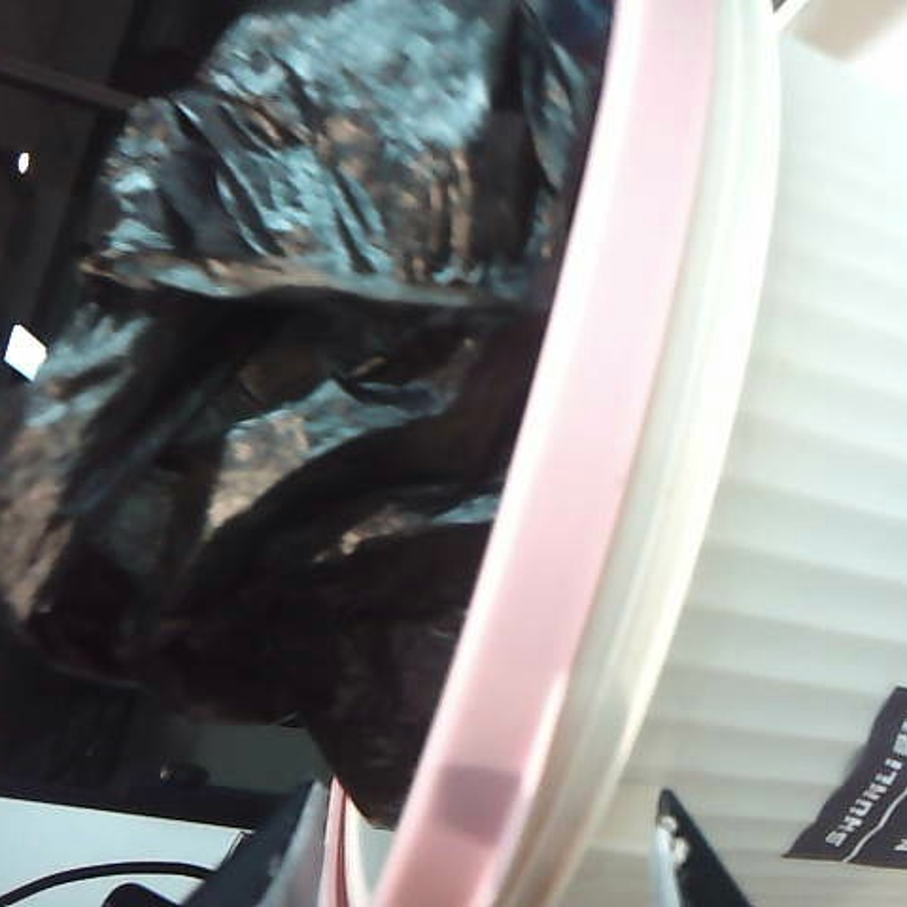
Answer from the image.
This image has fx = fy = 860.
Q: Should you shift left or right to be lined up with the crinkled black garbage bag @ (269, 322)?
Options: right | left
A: left
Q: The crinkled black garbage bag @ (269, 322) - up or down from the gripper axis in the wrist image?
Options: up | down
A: up
